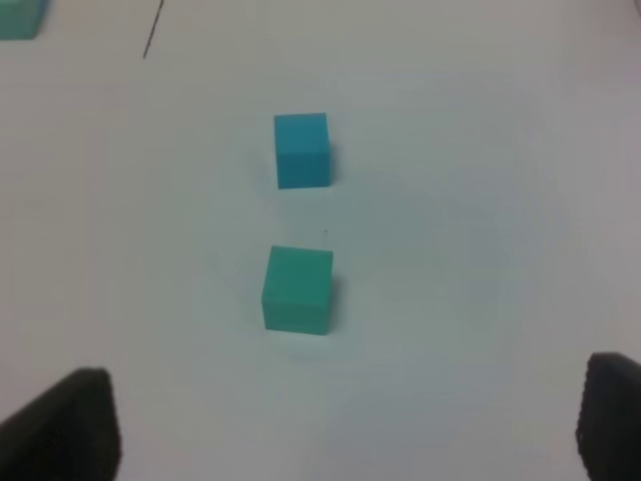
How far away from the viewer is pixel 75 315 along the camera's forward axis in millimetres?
396

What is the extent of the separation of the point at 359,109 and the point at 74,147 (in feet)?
0.782

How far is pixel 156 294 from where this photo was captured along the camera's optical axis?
40.6 centimetres

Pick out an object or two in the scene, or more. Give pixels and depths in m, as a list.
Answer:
- blue block (301, 150): 0.432 m

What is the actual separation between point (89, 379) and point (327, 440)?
0.254m

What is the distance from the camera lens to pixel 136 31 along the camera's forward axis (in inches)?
23.51

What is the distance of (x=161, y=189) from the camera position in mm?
465

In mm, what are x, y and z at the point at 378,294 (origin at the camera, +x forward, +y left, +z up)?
(406, -40, -33)

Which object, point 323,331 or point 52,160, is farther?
point 52,160

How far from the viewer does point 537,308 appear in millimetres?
399

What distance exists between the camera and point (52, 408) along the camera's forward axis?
0.324 feet

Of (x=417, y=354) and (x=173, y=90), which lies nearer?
(x=417, y=354)

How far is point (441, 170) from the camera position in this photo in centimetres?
47.8

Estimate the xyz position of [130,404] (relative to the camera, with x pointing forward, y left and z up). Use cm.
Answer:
(35.8, 11.0, -9.4)

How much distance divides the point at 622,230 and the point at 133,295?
34.7 centimetres

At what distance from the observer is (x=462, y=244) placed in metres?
0.432

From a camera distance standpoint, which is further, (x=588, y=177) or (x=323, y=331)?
(x=588, y=177)

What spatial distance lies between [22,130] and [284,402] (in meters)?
0.329
